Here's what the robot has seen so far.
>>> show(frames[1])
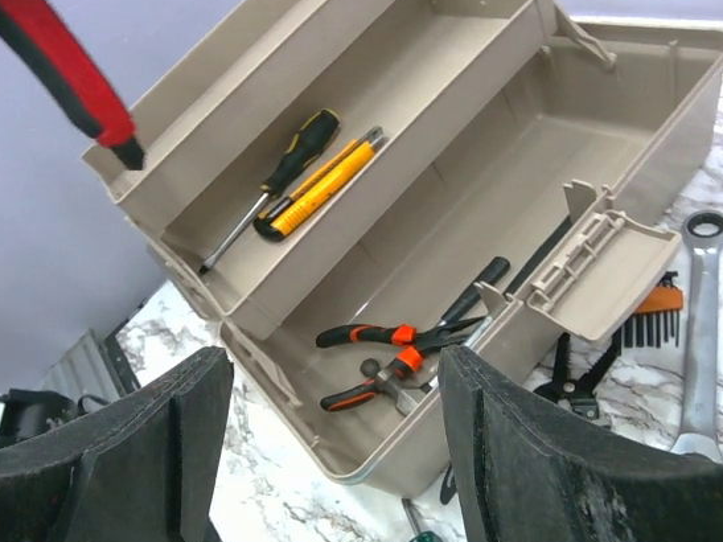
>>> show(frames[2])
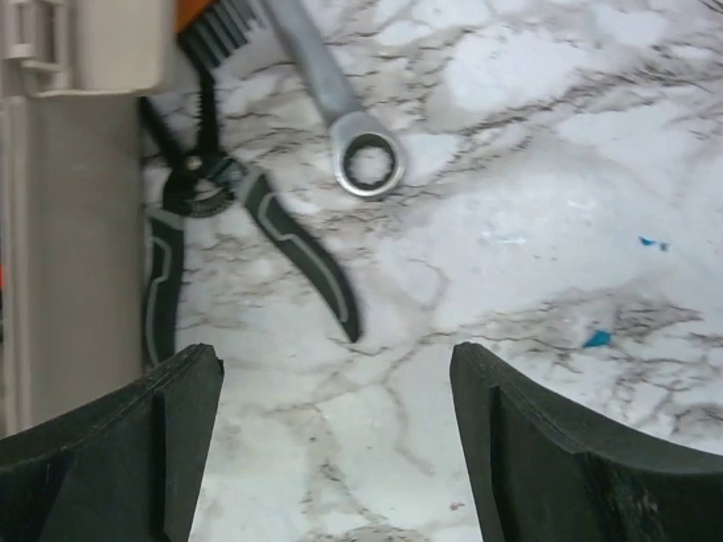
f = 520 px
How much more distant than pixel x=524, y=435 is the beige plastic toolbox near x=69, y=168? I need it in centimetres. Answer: approximately 12.4 cm
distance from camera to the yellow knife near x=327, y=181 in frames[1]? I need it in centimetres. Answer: approximately 45.6 cm
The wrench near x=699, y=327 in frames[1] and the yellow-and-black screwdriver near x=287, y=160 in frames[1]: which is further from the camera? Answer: the yellow-and-black screwdriver
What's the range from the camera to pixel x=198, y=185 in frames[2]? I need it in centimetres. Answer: approximately 28.6 cm
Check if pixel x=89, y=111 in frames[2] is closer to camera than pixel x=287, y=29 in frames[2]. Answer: yes
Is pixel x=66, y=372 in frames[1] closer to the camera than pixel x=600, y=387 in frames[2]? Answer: no
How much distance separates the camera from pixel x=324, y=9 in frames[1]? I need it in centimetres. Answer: approximately 45.4 cm
